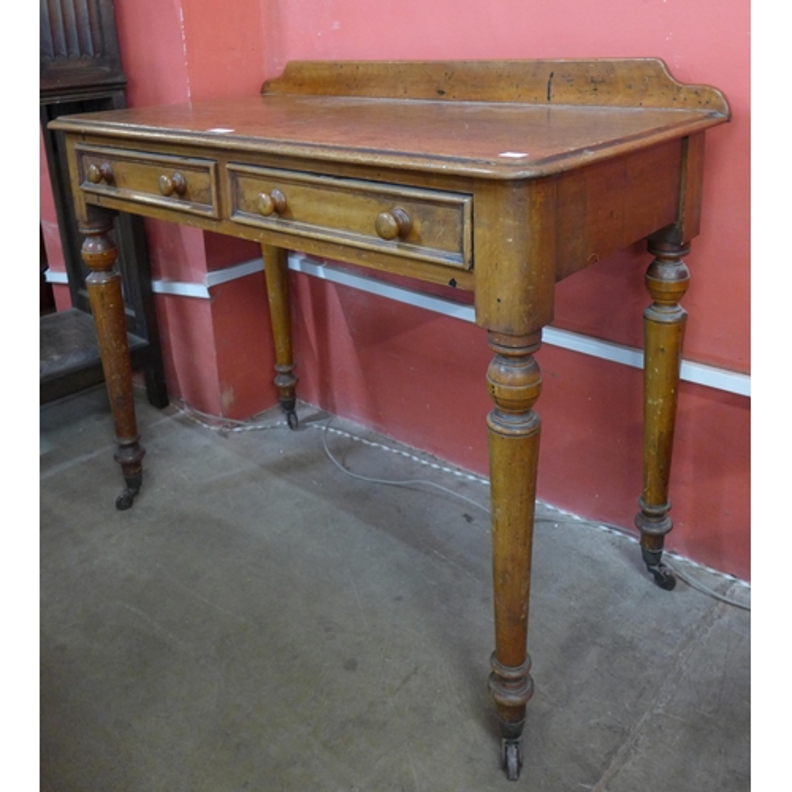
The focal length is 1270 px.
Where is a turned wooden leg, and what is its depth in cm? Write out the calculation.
Pixel: (512, 526)
Edge pixels: (509, 776), (515, 339)
Size in the image = √((515 − 509)² + (776 − 339)²) = 437 px
Physical size ≈ 58.2 cm
Depth = focal length × physical size / size in the image = 1270 × 58.2 / 437 = 169.1 cm
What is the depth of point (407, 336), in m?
2.536
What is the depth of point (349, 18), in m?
2.360
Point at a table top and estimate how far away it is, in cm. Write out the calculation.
Pixel: (437, 122)
Edge pixels: (57, 122), (727, 108)
Size in the image = √((727 − 57)² + (122 − 108)²) = 670 px
Physical size ≈ 101.7 cm
Depth = focal length × physical size / size in the image = 1270 × 101.7 / 670 = 192.8 cm
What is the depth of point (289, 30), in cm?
250.1
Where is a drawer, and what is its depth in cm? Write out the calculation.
Pixel: (357, 213)
Edge pixels: (230, 190), (471, 235)
Size in the image = √((471 − 230)² + (235 − 190)²) = 245 px
Physical size ≈ 33.2 cm
Depth = focal length × physical size / size in the image = 1270 × 33.2 / 245 = 172.1 cm
